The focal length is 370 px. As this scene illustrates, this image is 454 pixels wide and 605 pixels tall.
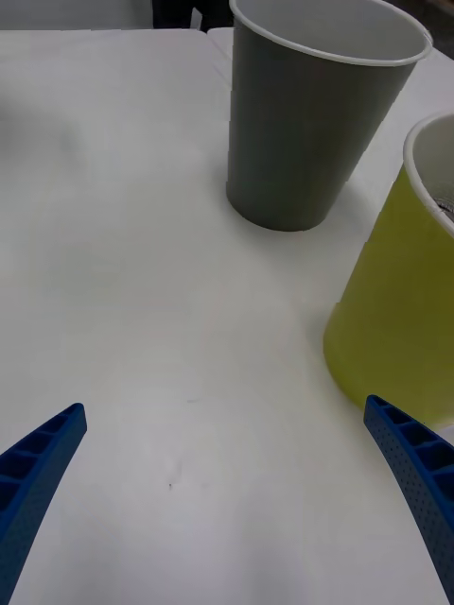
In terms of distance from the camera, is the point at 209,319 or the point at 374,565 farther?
the point at 209,319

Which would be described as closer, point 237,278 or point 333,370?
point 333,370

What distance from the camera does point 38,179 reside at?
0.504 metres

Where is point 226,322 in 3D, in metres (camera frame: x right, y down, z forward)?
(0.004, 0.020, 0.415)

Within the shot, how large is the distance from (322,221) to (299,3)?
26.4 cm

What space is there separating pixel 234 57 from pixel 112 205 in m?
0.231

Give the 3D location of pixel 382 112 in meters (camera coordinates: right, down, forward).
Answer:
(0.165, -0.201, 0.381)

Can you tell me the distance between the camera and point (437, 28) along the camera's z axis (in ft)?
6.374

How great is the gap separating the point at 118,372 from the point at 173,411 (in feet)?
0.219

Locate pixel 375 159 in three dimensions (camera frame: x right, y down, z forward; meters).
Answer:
(0.266, -0.256, 0.646)

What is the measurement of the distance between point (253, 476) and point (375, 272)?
0.665ft

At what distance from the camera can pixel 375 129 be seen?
0.404 m

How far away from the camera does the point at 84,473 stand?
12.19 inches

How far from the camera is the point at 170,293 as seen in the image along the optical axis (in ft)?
1.400

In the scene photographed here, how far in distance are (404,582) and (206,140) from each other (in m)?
0.612

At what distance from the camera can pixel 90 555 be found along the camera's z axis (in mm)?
278

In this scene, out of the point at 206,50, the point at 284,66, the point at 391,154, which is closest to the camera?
the point at 284,66

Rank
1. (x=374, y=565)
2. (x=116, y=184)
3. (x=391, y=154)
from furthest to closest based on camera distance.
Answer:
(x=391, y=154) > (x=116, y=184) > (x=374, y=565)

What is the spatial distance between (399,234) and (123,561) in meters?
0.311

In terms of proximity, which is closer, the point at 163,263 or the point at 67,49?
the point at 163,263

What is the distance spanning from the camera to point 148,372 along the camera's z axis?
368 mm

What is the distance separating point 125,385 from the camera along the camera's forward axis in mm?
358

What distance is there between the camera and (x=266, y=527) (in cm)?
30.6
